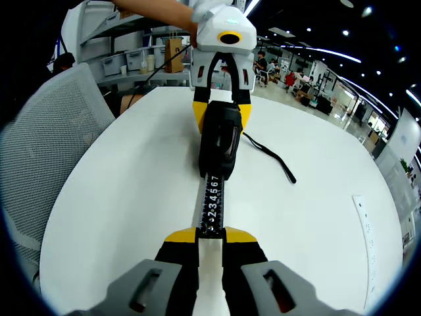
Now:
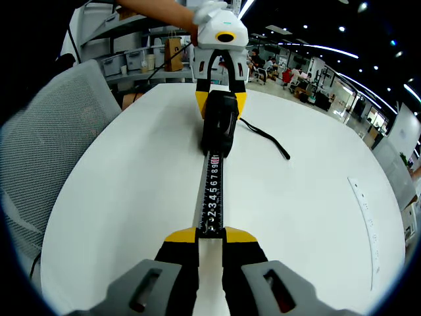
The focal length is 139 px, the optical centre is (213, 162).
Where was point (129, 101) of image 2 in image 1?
[126, 104]
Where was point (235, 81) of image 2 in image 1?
[239, 90]
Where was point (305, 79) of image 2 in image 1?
[307, 83]
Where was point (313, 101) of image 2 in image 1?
[315, 104]
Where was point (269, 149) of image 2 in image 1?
[273, 168]
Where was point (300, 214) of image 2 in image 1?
[303, 243]
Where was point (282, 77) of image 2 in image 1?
[285, 80]
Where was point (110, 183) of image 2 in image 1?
[101, 206]
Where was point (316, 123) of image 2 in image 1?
[321, 133]
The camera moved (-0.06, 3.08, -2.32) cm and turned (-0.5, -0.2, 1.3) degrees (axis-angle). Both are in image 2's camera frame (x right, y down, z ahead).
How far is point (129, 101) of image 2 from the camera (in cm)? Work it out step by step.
In image 1: (126, 104)
Lens distortion: too large to triangulate
Estimated depth ≈ 80.3 cm
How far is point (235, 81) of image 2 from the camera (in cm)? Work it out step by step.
In image 1: (239, 90)
Lens distortion: too large to triangulate
Estimated depth ≈ 20.8 cm
